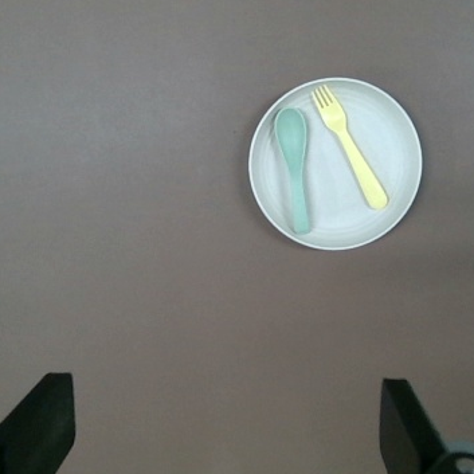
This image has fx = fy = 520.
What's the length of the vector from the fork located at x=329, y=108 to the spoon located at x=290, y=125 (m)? Around 0.051 metres
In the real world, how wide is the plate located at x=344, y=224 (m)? Around 0.202 metres
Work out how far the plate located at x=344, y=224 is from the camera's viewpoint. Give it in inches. Around 24.8 inches
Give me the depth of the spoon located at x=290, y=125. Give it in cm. Around 60.8 centimetres
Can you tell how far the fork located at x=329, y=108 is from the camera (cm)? Around 61.2 centimetres
